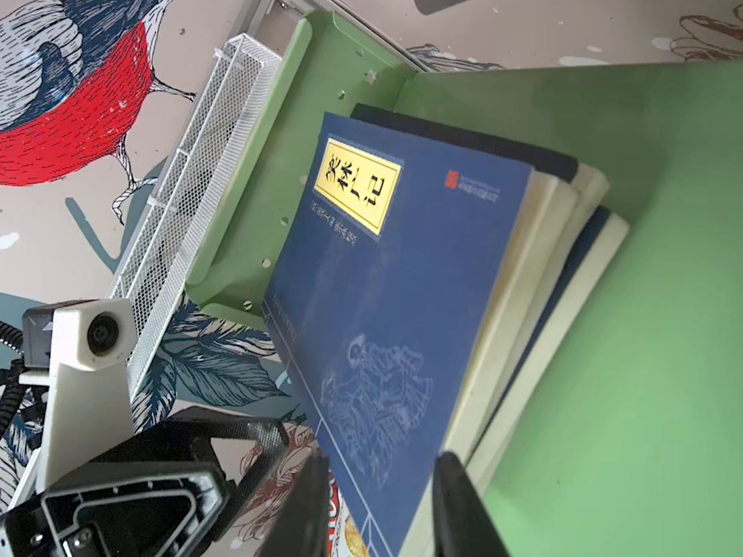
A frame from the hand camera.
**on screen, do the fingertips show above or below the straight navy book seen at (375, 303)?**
Below

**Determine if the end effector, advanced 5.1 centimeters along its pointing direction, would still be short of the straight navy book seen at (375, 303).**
Yes

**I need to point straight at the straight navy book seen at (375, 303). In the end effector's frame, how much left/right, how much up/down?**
Left 0.3 centimeters, down 2.5 centimeters

